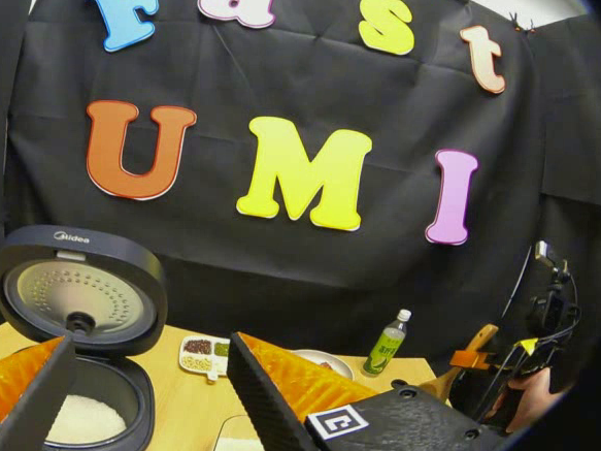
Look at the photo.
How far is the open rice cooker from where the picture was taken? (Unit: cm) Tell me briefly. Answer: Looks like 32.3 centimeters.
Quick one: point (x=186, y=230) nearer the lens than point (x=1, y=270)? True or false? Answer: False.
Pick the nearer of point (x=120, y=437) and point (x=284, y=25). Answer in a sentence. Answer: Point (x=120, y=437) is nearer.
